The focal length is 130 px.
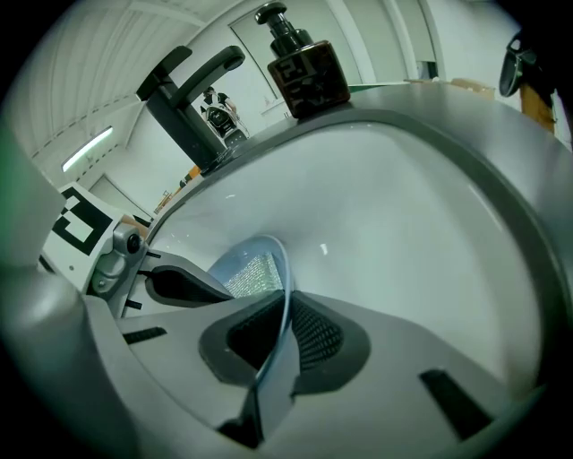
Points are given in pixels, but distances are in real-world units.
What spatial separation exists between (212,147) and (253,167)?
8.5cm

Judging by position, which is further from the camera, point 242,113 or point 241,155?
point 242,113

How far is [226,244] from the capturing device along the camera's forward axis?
0.24 meters

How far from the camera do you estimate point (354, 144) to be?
0.10 m

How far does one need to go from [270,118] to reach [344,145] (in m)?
2.28

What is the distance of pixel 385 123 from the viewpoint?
7.0 cm

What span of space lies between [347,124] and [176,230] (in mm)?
354

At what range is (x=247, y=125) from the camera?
6.956ft

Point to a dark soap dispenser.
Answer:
[299, 64]

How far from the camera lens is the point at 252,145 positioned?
14.3cm

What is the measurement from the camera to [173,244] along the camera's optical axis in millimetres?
259

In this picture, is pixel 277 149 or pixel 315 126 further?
pixel 277 149

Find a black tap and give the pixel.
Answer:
(183, 98)

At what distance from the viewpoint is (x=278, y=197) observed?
167 millimetres

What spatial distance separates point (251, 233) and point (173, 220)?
0.645 feet

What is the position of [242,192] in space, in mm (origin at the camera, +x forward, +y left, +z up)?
(176, 62, 48)

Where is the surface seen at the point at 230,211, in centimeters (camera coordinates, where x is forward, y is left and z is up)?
(19.8, 8.8, 2.5)

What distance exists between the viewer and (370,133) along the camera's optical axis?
0.09 meters

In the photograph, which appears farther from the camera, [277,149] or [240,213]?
[240,213]
